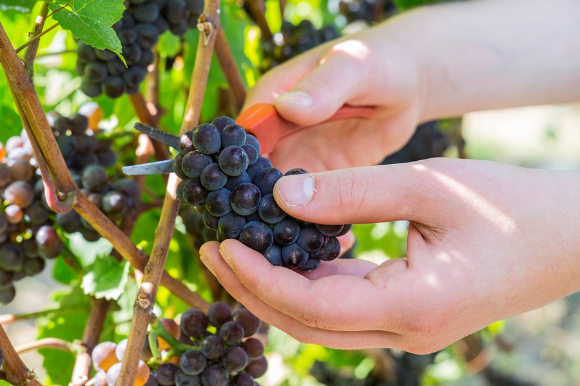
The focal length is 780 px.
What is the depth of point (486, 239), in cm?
44.2
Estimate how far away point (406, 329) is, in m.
0.438
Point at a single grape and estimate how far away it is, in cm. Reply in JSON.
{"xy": [256, 236], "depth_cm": 42.4}
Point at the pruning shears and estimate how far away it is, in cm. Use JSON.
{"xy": [254, 124], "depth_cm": 51.1}
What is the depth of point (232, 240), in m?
0.423
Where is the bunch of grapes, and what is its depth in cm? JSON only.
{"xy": [247, 197], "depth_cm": 41.8}
